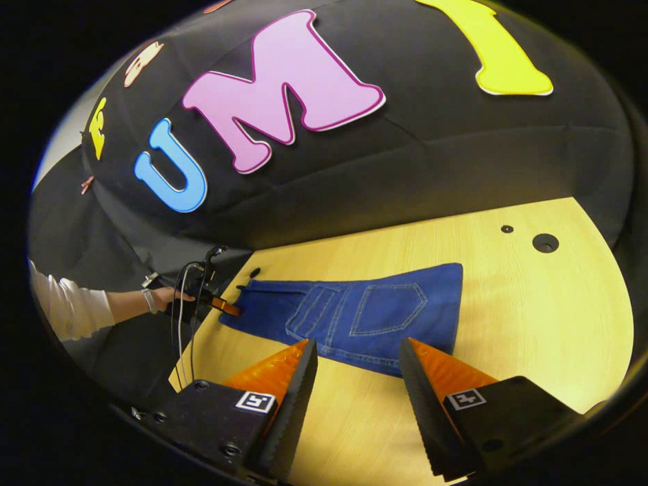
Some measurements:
1. Judging from the image, how far is the spot at column 336, row 129 from the spot at column 422, row 118 in centimeters?
15.6 centimetres
2. Order the spot at column 502, row 137 and the spot at column 219, row 136 by distance to the camera: which is closest?
the spot at column 502, row 137
3. From this vantage point, how far off is the spot at column 490, row 116 in centimeters?
23.7 centimetres
4. How far is it from the spot at column 502, row 137 over to the spot at column 490, row 116 in centimeters?
5.4 centimetres
